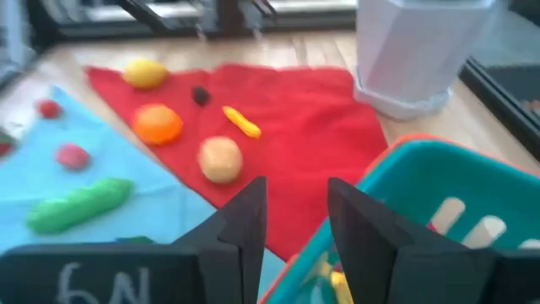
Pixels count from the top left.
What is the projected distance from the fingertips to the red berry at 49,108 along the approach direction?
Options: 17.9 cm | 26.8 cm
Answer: 26.8 cm
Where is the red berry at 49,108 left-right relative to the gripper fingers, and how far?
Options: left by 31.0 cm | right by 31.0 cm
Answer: left by 31.0 cm
